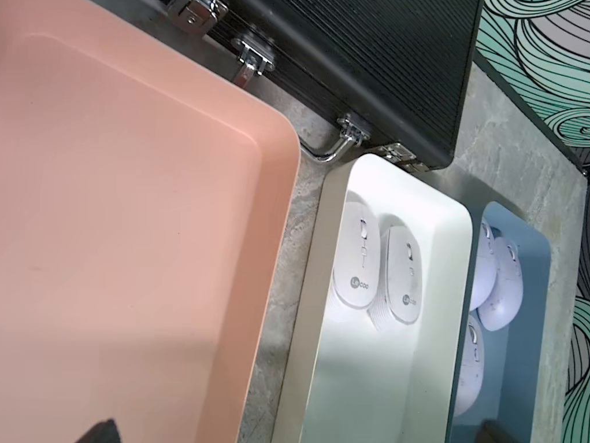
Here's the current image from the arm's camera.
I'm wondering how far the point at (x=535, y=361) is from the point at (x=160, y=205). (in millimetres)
approx. 507 mm

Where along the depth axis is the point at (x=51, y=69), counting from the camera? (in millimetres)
approx. 226 mm

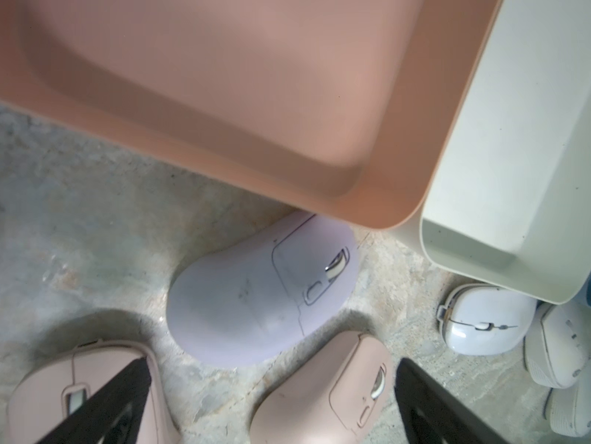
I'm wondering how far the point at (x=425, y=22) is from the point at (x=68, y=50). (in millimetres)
approx. 174 mm

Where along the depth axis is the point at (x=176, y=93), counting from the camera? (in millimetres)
approx. 111 mm

